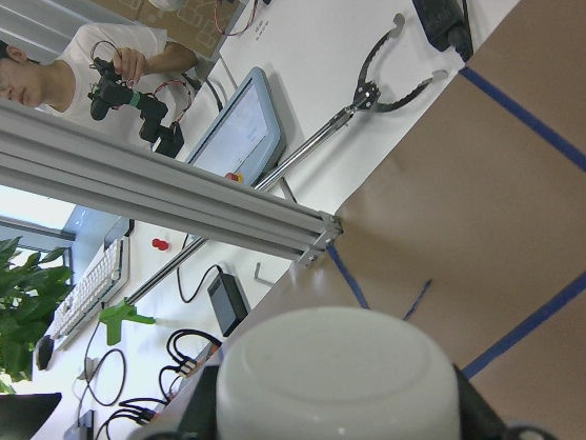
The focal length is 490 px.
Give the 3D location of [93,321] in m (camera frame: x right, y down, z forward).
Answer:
(-0.524, 0.266, 1.287)

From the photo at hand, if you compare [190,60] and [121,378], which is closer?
[121,378]

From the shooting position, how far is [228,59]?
1088 mm

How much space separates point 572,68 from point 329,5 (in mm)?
520

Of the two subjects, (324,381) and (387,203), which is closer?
(324,381)

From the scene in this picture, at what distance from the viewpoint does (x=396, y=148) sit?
0.545 meters

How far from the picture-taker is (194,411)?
125 mm

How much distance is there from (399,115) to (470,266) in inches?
11.08

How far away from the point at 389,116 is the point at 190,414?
600 millimetres

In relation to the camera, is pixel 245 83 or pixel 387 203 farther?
pixel 245 83

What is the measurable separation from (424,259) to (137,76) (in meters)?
0.968

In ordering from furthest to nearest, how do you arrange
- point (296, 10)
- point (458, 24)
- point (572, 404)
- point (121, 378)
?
point (121, 378), point (296, 10), point (458, 24), point (572, 404)

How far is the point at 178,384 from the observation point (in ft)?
2.734

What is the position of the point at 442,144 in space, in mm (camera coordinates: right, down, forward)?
(153, -77, 501)

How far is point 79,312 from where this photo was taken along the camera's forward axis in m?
1.319

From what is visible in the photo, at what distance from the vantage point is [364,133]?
70.0cm

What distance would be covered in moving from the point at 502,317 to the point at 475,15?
39.0cm

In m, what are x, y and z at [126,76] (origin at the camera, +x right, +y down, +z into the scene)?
(-0.404, -0.349, 1.182)

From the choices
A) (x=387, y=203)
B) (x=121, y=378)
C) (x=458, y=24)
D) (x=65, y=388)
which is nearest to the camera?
(x=387, y=203)

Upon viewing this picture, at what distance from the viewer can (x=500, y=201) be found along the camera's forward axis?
440 millimetres

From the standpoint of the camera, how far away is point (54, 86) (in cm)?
133.9

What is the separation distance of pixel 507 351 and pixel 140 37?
4.329 feet

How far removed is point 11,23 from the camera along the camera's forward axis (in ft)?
9.455
